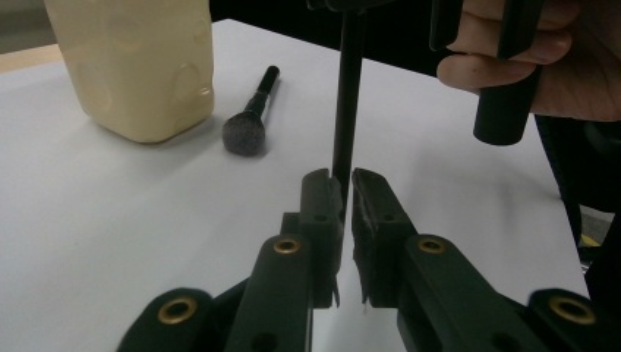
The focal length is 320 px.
depth check: pixel 453,100 vs pixel 72,307, which is farther
Answer in a sentence. Of pixel 453,100 and pixel 72,307, the more distant from the viewpoint is pixel 453,100.
Along the viewing direction, how far away is pixel 469,110? Report lengths in inches. Answer in a sentence. The distance from the camera to pixel 469,110 is 14.9 inches.
Pixel 218,99 closer than 9.3 inches to the lens? Write 1 for yes and 0 for no. 0
